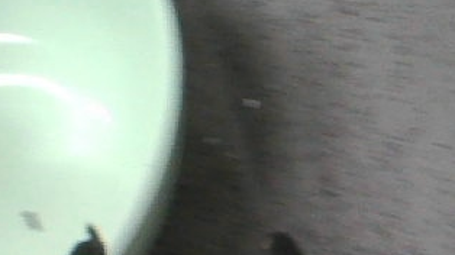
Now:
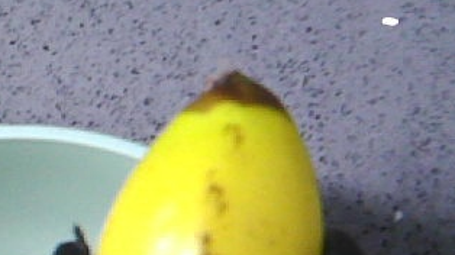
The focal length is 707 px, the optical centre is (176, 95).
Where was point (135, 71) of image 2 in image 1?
out of view
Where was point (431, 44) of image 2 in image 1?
out of view
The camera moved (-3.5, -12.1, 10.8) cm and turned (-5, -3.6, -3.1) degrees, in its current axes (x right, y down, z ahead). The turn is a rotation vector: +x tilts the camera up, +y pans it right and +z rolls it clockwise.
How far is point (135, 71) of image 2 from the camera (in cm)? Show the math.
In image 1: out of view, so can't triangulate
Depth by eye ≈ 27.1 cm
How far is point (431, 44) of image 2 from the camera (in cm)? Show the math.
In image 1: out of view, so can't triangulate
Depth by eye ≈ 24.9 cm
